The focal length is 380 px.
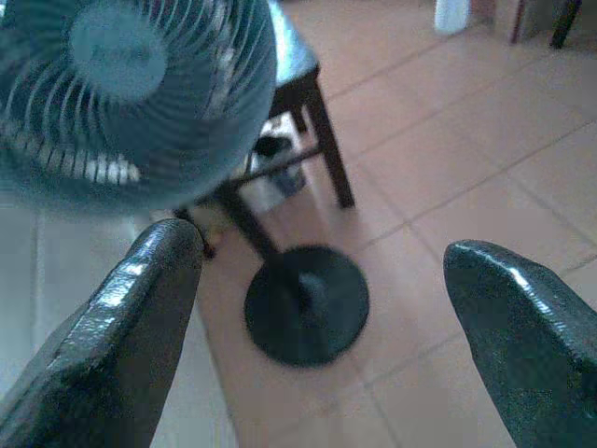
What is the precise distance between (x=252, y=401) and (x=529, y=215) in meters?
0.718

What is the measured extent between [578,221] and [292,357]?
0.670 metres

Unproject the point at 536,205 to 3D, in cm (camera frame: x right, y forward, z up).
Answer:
(52.2, 83.7, 4.1)

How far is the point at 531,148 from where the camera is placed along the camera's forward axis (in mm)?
906

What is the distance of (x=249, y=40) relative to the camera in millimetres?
286

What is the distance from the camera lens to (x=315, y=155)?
31.47 inches

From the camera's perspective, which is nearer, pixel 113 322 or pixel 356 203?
pixel 113 322

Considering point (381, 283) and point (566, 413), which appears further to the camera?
point (381, 283)

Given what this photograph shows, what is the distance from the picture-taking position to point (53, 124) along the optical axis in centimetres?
25.6

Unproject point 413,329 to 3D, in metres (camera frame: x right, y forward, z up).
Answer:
(0.230, 0.777, -0.215)

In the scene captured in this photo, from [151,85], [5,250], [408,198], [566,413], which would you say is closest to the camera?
[566,413]

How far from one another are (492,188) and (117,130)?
0.840 m

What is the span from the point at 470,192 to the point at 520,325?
35.36 inches

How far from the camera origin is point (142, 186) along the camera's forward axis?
294mm

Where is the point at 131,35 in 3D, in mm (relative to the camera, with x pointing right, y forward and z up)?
(-109, 241, 121)

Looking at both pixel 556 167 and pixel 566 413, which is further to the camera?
pixel 556 167

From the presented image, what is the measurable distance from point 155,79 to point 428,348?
2.293ft

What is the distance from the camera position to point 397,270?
0.841 meters

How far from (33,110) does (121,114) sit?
5.3cm

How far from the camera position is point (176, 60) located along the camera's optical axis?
0.264 meters

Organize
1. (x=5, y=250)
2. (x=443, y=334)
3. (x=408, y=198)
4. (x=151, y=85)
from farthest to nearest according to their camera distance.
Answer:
(x=408, y=198), (x=443, y=334), (x=5, y=250), (x=151, y=85)

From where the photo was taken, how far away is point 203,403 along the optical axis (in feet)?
2.295

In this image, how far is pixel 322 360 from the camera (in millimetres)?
776
